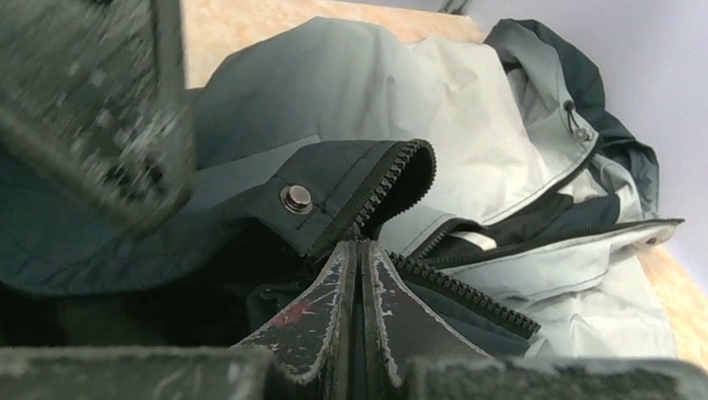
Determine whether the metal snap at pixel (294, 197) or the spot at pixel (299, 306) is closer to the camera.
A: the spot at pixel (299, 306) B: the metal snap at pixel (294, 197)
A
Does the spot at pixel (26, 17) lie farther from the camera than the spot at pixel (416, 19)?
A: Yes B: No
B
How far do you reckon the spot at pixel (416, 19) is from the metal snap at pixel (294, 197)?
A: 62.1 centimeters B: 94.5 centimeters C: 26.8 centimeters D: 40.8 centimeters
A
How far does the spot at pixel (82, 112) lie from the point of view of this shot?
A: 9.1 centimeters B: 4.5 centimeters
A
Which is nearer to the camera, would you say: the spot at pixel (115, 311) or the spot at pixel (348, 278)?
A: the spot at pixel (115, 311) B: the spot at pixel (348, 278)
B
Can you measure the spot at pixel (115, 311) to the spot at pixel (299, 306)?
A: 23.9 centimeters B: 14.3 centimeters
A
